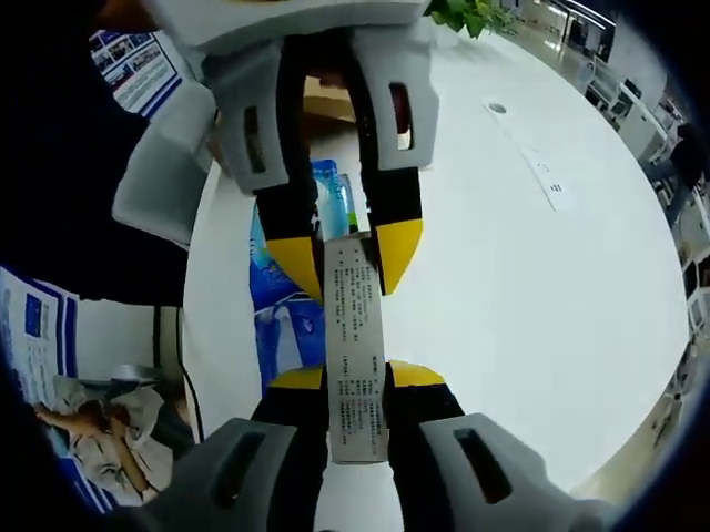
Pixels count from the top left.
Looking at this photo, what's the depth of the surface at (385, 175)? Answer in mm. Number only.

88

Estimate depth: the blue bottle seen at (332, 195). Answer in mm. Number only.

252

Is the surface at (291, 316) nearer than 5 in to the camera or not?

No

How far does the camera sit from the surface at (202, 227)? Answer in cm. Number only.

32.7

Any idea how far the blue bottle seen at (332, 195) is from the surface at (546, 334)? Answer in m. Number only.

0.297

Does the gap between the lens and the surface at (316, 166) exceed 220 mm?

Yes

